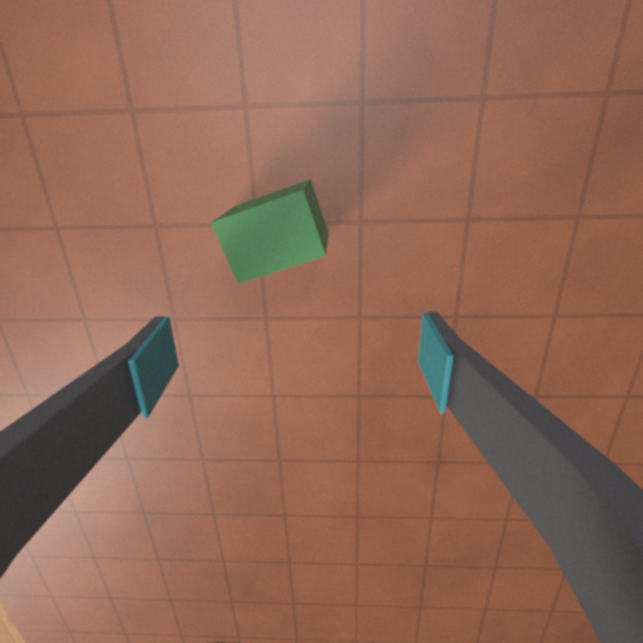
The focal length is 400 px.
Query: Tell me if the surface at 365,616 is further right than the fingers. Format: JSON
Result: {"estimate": true}
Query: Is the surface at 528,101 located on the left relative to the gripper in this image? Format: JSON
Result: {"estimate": false}
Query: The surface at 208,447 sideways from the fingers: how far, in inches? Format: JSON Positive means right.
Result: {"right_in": -2.5}
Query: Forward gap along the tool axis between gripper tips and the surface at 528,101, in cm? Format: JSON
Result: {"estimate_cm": 4.9}
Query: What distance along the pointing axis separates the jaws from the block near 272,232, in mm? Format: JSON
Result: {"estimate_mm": 13}
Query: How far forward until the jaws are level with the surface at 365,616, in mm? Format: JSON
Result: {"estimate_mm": 50}
